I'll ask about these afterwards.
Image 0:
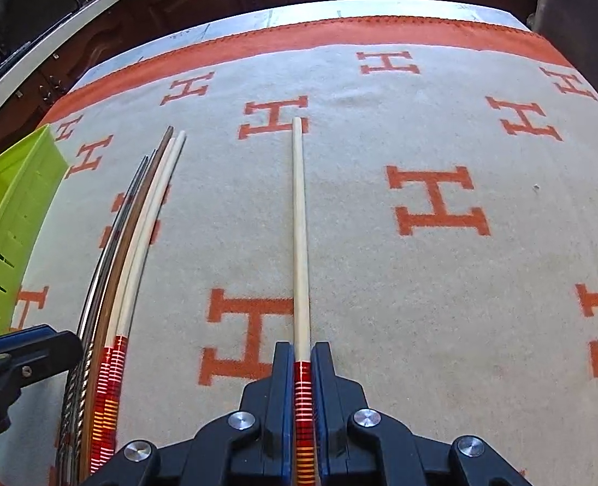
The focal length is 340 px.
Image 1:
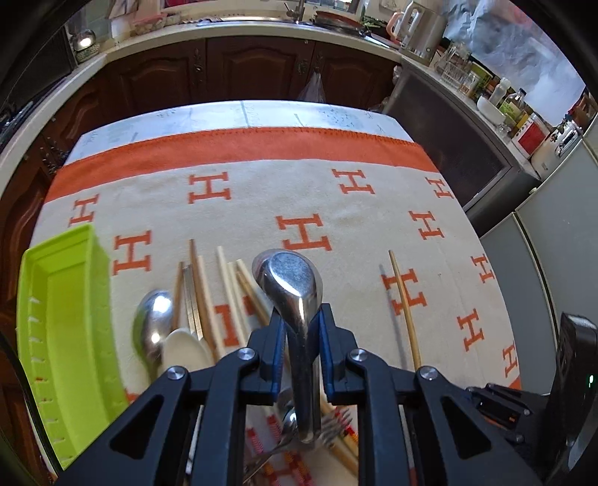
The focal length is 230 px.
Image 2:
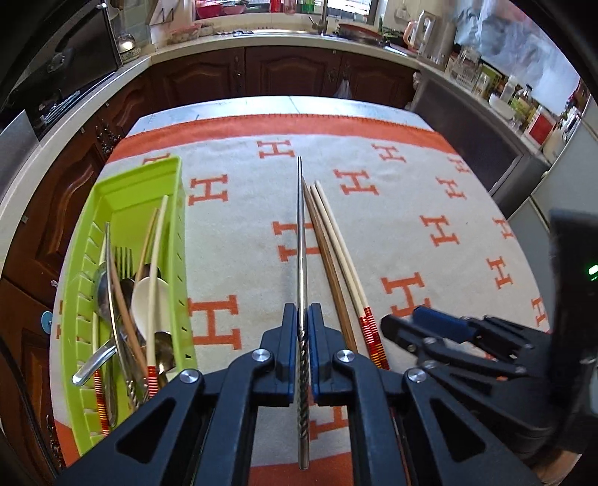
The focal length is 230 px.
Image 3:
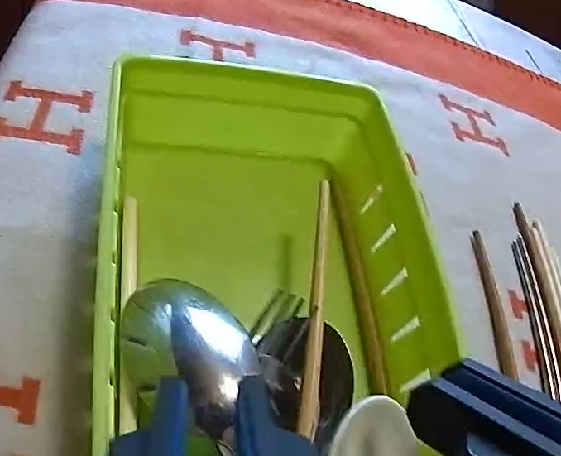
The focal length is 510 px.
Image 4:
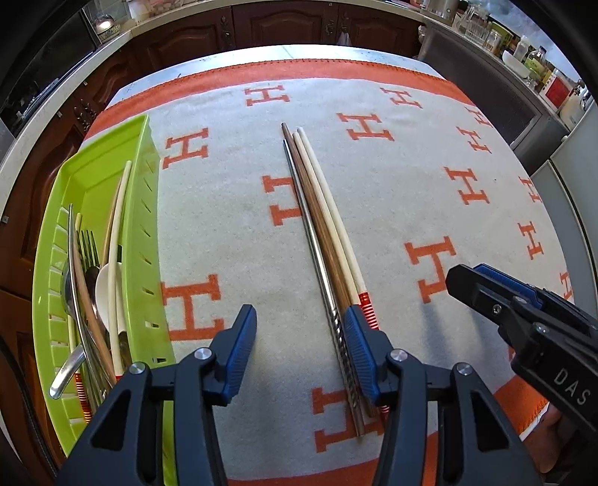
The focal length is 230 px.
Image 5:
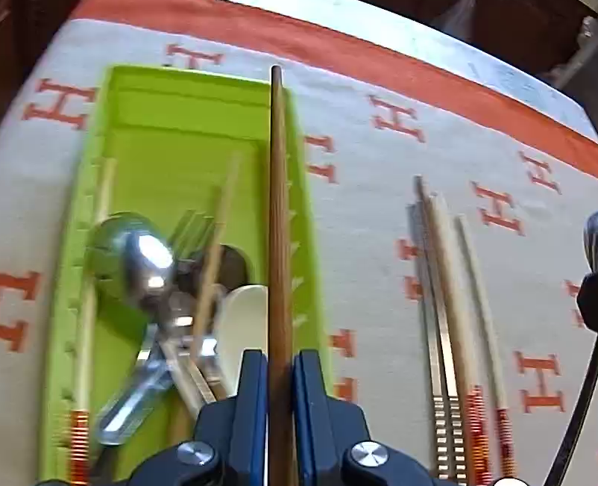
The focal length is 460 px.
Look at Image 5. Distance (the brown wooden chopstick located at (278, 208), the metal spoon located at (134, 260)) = 0.10 m
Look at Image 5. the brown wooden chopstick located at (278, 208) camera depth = 0.14 m
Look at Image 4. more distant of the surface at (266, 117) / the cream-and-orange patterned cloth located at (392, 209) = The surface at (266, 117)
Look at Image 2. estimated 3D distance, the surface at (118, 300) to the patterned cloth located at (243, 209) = 0.15 m
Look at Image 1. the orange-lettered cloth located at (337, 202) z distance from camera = 0.25 m
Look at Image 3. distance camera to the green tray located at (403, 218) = 0.20 m
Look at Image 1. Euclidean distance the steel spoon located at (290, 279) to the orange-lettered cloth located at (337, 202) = 0.15 m
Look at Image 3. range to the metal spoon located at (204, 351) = 0.15 m
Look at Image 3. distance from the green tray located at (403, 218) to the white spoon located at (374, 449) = 0.09 m
